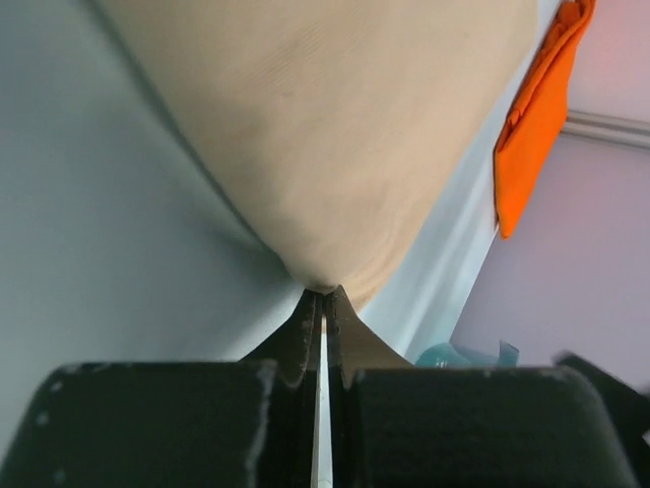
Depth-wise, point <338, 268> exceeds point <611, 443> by twelve centimetres.
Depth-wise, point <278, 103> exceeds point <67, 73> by three centimetres.
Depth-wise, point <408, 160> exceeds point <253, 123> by eight centimetres.
